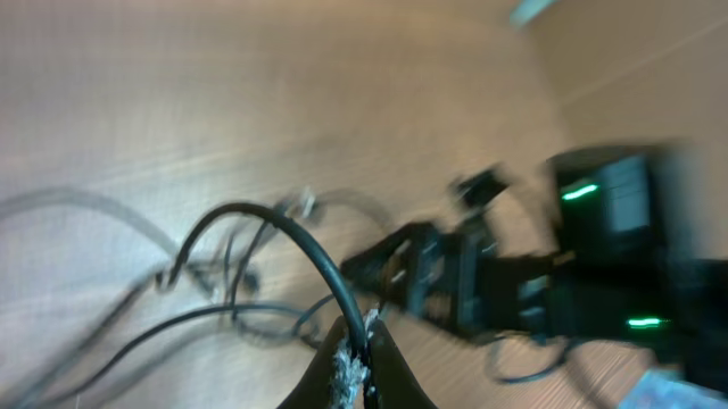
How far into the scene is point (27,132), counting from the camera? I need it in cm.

31.6 centimetres.

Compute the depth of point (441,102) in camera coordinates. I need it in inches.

The depth is 24.5 inches.

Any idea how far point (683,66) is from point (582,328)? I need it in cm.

Just about 67.3 centimetres.

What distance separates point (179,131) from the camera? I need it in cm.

Around 38.3 centimetres.

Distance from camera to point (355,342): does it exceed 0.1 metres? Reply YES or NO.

NO

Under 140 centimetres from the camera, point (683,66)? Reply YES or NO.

YES

